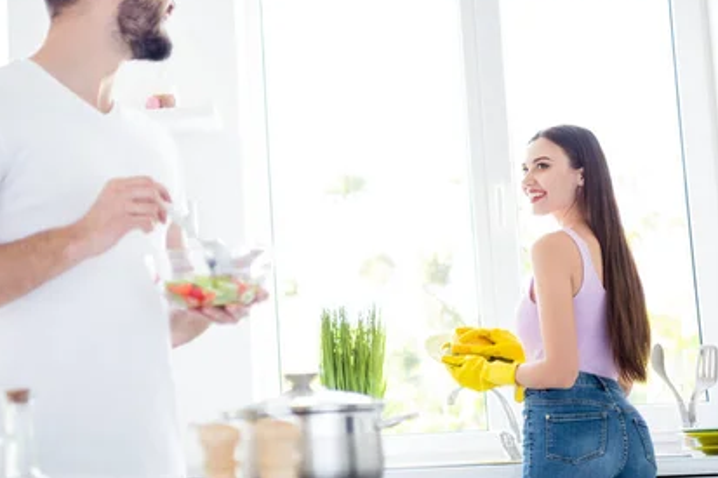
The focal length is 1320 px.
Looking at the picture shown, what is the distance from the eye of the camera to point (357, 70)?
13.3 ft

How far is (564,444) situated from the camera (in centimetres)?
268

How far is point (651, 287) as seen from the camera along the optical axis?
3.92 meters

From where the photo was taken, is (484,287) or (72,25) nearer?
(72,25)

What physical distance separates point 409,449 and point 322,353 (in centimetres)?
58

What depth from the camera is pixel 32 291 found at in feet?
5.70

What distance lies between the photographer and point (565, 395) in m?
2.74

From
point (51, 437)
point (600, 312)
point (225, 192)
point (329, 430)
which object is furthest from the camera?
point (225, 192)

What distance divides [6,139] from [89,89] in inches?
7.7

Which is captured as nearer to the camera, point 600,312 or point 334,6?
point 600,312

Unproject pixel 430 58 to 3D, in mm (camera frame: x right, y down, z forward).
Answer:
(218, -553, 4025)

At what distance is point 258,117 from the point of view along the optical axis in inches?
158

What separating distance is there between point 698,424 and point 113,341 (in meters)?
2.47

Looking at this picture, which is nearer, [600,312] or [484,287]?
[600,312]

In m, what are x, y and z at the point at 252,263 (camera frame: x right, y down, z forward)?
(-0.13, 0.03, 1.60)

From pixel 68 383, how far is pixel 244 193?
2.03 meters

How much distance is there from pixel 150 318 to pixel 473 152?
7.39 ft

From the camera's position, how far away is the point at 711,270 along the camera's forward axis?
3.87 meters

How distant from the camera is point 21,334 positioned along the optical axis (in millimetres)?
1742

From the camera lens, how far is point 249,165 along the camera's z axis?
12.8 feet

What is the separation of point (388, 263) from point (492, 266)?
310 millimetres

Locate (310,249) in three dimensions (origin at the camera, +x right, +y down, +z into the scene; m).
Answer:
(-0.15, 0.03, 3.96)

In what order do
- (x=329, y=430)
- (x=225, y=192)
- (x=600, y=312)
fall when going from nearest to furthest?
1. (x=329, y=430)
2. (x=600, y=312)
3. (x=225, y=192)
